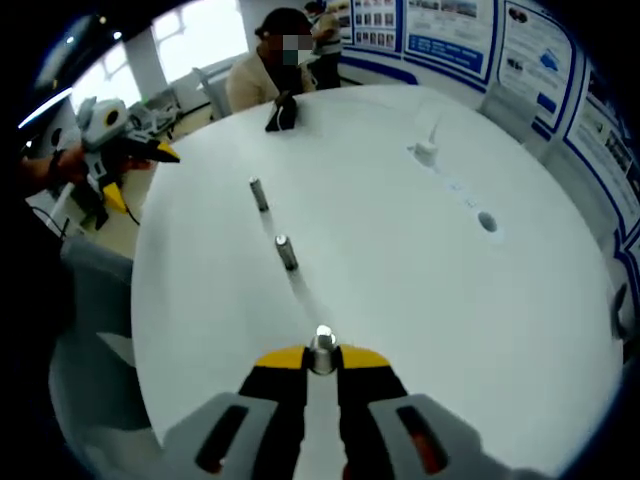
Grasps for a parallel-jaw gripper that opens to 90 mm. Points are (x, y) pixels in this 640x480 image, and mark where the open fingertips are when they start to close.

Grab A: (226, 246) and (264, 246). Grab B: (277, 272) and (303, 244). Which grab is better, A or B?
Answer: B

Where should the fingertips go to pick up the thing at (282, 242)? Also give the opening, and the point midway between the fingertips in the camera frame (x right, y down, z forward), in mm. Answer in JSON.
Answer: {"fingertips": [[274, 277], [299, 234]], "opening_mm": 58, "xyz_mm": [-39, 8, 227]}

